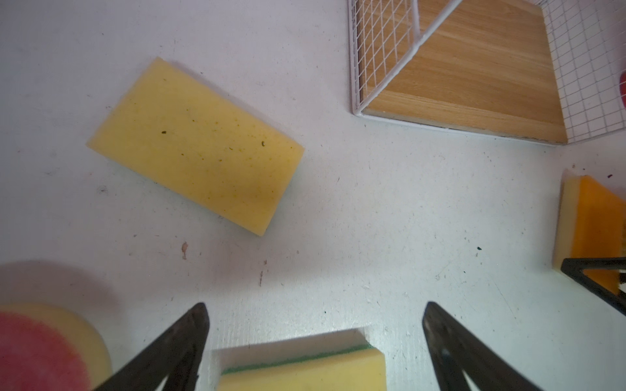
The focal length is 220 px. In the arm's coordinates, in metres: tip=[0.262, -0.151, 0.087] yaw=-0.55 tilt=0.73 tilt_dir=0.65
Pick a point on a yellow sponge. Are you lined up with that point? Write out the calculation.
Yellow sponge: at (353, 371)
Where the gripper would land, going straight down: (283, 283)
Offset right in the picture ≈ 0.047 m
Offset up in the picture ≈ -0.053 m
Picture right, in the arm's axes = (cos(yaw), sin(yaw)) = (cos(-0.55), sin(-0.55)) = (0.853, -0.523)
Picture up, in the arm's axes = (-sin(yaw), cos(yaw)) = (0.523, 0.853)
Move = offset right × picture right + offset up × picture up = 0.047 × (0.853, -0.523) + (-0.053) × (0.523, 0.853) = (0.012, -0.070) m
New position = tip + move = (0.262, -0.151) + (0.012, -0.070) = (0.274, -0.221) m
Distance to move = √(0.012² + (-0.070)²) = 0.071 m
Lined up (within 0.02 m)? 0.071 ≥ 0.02, so no
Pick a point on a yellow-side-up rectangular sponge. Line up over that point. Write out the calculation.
Yellow-side-up rectangular sponge: at (172, 132)
Where the gripper would land, going straight down: (283, 283)
Offset right in the picture ≈ -0.078 m
Offset up in the picture ≈ 0.094 m
Picture right, in the arm's axes = (cos(yaw), sin(yaw)) = (cos(-0.55), sin(-0.55)) = (0.853, -0.523)
Picture up, in the arm's axes = (-sin(yaw), cos(yaw)) = (0.523, 0.853)
Move = offset right × picture right + offset up × picture up = -0.078 × (0.853, -0.523) + 0.094 × (0.523, 0.853) = (-0.017, 0.121) m
New position = tip + move = (0.262, -0.151) + (-0.017, 0.121) = (0.245, -0.030) m
Distance to move = √((-0.017)² + 0.121²) = 0.122 m
Lined up before the move (within 0.02 m)? 0.122 ≥ 0.02, so no
